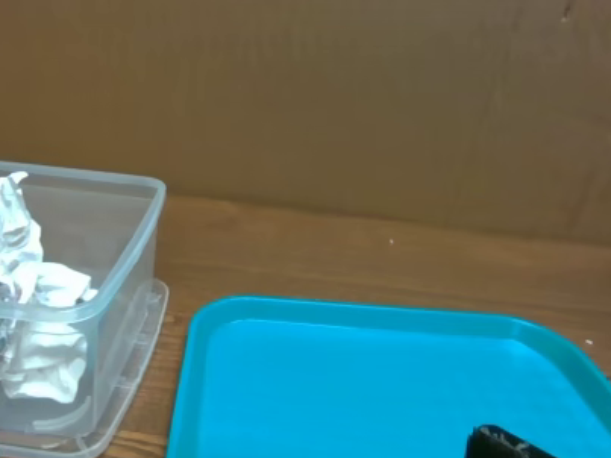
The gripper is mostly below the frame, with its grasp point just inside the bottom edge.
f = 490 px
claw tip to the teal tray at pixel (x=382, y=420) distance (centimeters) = 25.9
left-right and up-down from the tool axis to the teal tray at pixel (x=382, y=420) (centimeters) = right 9.9, down 16.0
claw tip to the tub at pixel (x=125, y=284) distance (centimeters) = 18.3
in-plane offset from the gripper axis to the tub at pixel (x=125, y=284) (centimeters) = left 5.8, down 5.2
